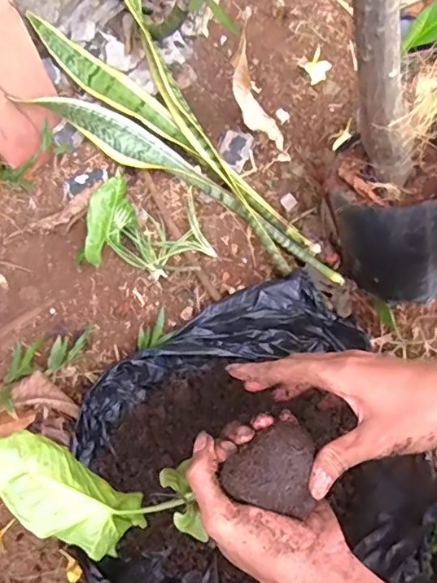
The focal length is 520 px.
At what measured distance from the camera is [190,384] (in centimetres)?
61.9

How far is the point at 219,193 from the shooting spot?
2.345 feet

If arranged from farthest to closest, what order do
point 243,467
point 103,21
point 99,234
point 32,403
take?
point 103,21
point 99,234
point 32,403
point 243,467

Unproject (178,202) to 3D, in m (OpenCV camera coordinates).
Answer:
(-0.055, -0.123, 0.729)

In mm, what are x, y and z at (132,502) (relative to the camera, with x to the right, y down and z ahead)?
(-68, 168, 413)

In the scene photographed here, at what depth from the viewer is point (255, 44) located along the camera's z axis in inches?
32.24

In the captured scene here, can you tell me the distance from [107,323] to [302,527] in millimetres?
410

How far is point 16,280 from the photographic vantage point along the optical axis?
699 mm

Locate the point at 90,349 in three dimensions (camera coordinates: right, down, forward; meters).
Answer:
(-0.164, 0.075, 0.673)

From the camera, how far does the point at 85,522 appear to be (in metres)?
0.39

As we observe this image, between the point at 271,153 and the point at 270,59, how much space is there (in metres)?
0.17

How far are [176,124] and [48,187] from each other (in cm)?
19.8

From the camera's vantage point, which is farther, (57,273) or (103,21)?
(103,21)

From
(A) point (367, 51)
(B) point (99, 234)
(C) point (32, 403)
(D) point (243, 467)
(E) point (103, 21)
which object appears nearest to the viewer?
(D) point (243, 467)

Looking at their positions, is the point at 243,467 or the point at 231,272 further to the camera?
the point at 231,272

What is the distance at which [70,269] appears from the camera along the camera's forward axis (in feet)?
2.31

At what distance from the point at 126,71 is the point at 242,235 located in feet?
0.95

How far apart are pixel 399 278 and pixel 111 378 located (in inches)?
14.39

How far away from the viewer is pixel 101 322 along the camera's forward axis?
67.9 cm

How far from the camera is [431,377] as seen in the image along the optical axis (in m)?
0.32

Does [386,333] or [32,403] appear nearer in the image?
[32,403]

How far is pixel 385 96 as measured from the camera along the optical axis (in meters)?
0.52

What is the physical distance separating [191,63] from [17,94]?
262mm
